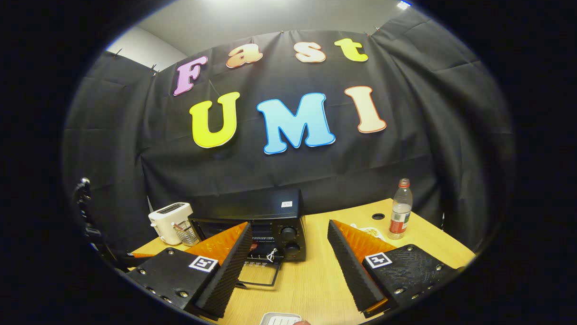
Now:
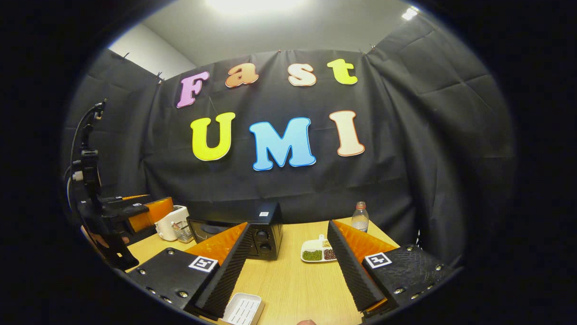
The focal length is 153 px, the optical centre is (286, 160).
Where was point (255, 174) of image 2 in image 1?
[267, 158]
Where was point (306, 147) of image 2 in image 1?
[323, 125]
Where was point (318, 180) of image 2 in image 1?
[339, 161]
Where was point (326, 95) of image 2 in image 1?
[338, 71]
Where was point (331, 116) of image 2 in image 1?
[346, 91]
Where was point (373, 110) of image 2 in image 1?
[389, 87]
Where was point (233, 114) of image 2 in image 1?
[237, 94]
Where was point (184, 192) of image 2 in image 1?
[186, 187]
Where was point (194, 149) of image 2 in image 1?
[195, 136]
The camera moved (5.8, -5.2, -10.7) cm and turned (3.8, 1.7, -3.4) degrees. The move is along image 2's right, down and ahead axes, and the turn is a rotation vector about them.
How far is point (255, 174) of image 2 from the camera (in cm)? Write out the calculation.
In image 1: (267, 158)
Lens distortion: small
Without the rotation = (267, 158) rotated by (-3.8, -1.7, 3.4) degrees = (262, 167)
Disparity in x = 262 - 255 = 7 px, too small to triangulate
Depth ≈ 80.7 cm
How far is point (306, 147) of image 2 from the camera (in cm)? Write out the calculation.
In image 1: (323, 125)
Lens distortion: too large to triangulate
Depth ≈ 79.9 cm
